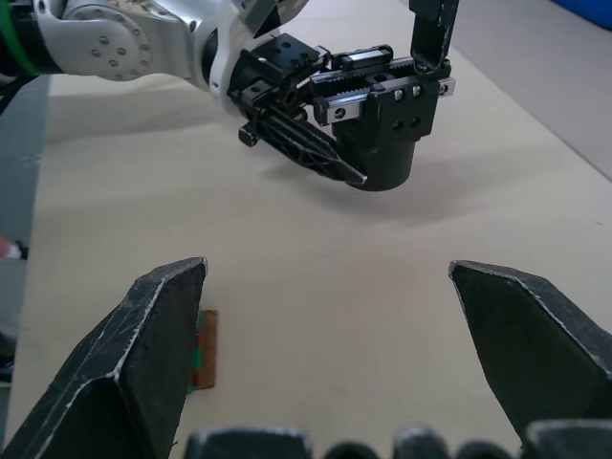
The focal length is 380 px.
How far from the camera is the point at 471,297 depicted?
94 mm

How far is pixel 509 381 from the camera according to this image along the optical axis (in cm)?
7.8

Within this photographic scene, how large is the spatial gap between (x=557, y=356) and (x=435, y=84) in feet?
0.513

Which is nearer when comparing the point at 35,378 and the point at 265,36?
the point at 35,378

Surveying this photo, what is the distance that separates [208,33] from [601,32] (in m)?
0.414

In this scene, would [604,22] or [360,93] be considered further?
[604,22]

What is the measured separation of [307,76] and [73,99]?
0.698ft

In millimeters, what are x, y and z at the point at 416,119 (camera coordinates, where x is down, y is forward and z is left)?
(-57, 195, -58)

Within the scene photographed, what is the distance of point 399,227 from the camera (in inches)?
8.88

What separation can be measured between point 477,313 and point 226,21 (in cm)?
20.5

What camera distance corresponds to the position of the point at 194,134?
280 mm

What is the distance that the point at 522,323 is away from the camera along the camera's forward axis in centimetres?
7.3

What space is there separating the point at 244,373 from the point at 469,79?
0.313 meters

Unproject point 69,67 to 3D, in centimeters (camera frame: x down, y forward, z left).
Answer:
(-11.1, 25.3, 16.3)

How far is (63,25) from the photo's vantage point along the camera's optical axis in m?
0.233

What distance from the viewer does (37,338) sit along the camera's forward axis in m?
0.178

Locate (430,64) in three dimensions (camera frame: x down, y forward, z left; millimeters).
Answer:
(-83, 189, -64)

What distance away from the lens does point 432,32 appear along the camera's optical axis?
0.180 meters

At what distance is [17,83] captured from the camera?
0.266 metres

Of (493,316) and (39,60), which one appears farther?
(39,60)

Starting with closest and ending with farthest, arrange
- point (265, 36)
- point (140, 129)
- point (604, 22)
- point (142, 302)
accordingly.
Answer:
1. point (142, 302)
2. point (265, 36)
3. point (140, 129)
4. point (604, 22)

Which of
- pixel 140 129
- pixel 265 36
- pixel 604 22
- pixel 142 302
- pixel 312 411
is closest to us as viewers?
pixel 142 302

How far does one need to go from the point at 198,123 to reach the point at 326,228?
140 mm
